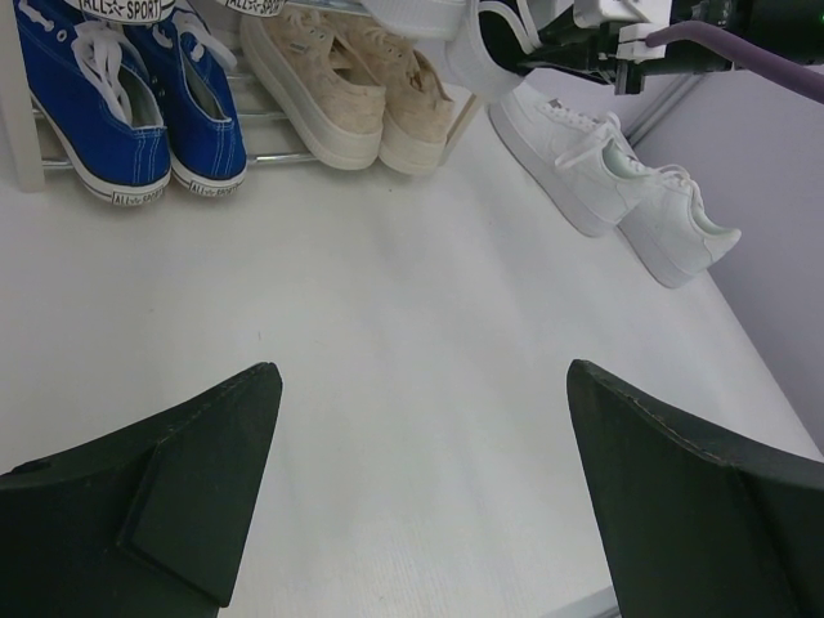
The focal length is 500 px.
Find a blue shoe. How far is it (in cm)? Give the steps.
Position in the image: (90, 89)
Edge pixels: (44, 114), (147, 77)
Span in pixels = √((147 - 44)² + (114 - 77)²) = 109 px
Physical span ≈ 8.4 cm
Distance from the camera = focal length × physical span / span in pixels = 500 × 8.4 / 109 = 38.5 cm
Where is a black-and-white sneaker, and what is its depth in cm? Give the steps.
Position in the image: (496, 37)
Edge pixels: (461, 26), (521, 58)
Span in pixels = √((521 - 461)² + (58 - 26)²) = 68 px
Physical span ≈ 5.5 cm
Distance from the camera = focal length × physical span / span in pixels = 500 × 5.5 / 68 = 40.4 cm
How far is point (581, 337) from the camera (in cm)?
60.8
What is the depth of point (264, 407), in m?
0.136
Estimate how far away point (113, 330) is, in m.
0.379
